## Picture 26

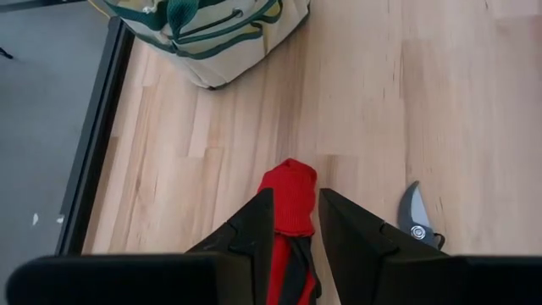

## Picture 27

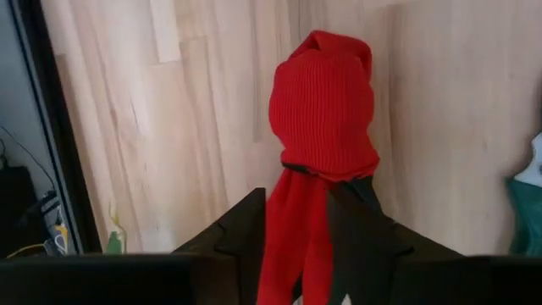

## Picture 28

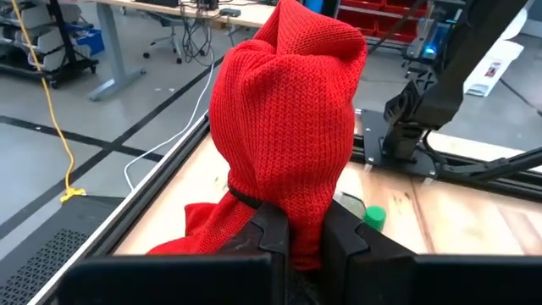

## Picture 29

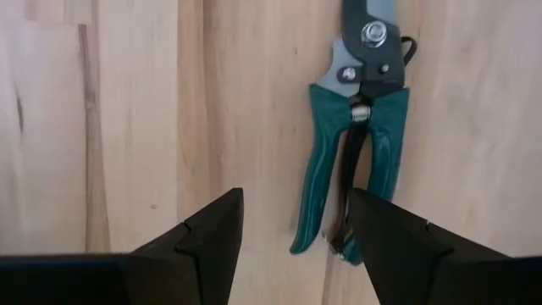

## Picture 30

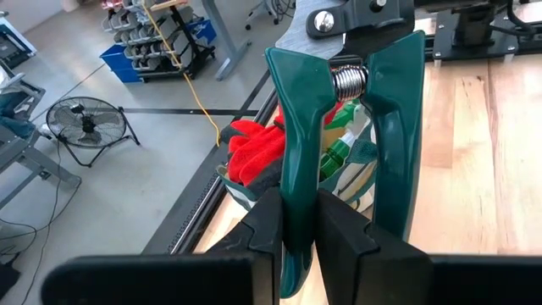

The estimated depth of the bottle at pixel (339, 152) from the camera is 0.280 m.
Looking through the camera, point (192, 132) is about 2.249 m away.
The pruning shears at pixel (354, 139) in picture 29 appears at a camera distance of 0.146 m.
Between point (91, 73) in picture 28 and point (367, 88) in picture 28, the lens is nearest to point (91, 73) in picture 28.
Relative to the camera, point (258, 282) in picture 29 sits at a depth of 0.172 m.
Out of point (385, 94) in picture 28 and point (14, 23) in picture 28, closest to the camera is point (14, 23) in picture 28.
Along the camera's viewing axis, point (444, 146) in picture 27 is 0.161 m out.
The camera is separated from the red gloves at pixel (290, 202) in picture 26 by 0.247 m.
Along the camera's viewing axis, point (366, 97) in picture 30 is 0.091 m out.
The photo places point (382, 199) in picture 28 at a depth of 0.442 m.
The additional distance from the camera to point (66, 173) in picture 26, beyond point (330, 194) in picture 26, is 1.411 m.
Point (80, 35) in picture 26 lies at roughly 1.778 m from the camera.
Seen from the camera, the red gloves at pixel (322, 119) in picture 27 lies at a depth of 0.131 m.
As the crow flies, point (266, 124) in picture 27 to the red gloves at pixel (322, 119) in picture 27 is 0.075 m.
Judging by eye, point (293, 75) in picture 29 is 0.149 m from the camera.
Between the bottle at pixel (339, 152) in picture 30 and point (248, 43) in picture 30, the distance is 3.025 m.
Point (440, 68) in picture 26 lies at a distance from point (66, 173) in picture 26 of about 1.812 m.
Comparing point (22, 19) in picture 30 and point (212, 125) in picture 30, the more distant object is point (22, 19) in picture 30.
